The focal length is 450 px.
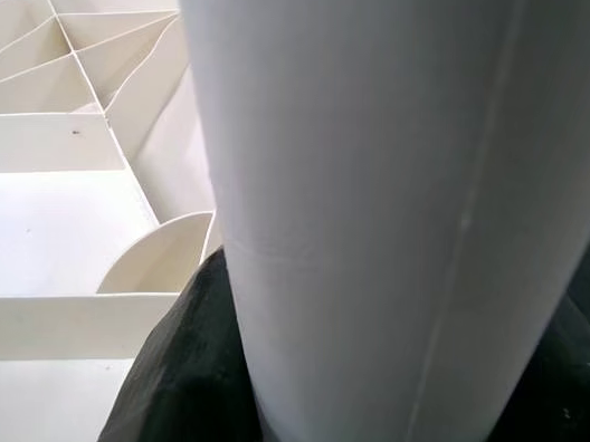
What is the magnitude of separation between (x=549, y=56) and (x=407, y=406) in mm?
41

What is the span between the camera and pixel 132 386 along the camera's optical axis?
6.0 centimetres

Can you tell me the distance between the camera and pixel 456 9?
0.125ft

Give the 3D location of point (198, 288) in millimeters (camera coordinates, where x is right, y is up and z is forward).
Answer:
(-14, -10, 68)

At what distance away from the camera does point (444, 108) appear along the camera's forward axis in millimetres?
43

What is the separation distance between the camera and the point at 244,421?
0.062 meters

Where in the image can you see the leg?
[408,179]

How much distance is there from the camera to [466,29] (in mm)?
39

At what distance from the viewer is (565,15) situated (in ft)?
0.123

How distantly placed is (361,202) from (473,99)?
1.6cm

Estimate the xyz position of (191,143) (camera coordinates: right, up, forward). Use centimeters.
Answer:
(-6.4, 4.9, 28.5)

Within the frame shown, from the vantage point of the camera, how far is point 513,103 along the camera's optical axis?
4.2 centimetres

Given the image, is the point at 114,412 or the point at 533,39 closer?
the point at 533,39

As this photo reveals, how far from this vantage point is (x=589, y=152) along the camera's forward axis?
0.150 ft

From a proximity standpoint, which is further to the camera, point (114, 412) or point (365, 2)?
point (114, 412)

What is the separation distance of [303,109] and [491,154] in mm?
20
